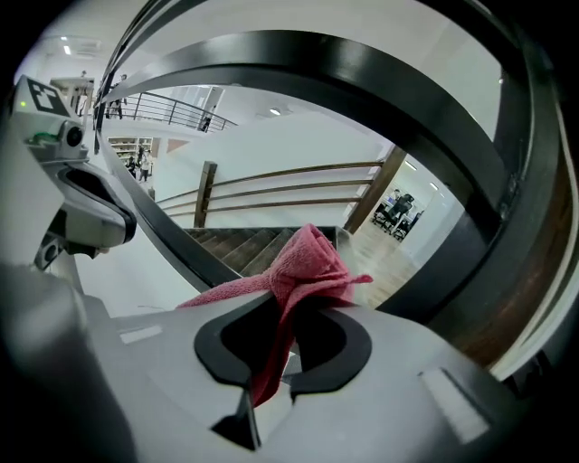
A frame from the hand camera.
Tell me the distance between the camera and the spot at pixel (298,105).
4.38 m
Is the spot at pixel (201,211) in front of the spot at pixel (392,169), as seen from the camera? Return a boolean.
false
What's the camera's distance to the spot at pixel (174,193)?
2.18 m
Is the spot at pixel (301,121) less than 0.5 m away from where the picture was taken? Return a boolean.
false
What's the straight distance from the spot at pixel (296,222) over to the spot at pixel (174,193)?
2.49 m
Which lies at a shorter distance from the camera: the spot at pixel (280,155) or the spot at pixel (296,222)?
the spot at pixel (280,155)
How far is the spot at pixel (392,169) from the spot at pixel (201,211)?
2.51 m
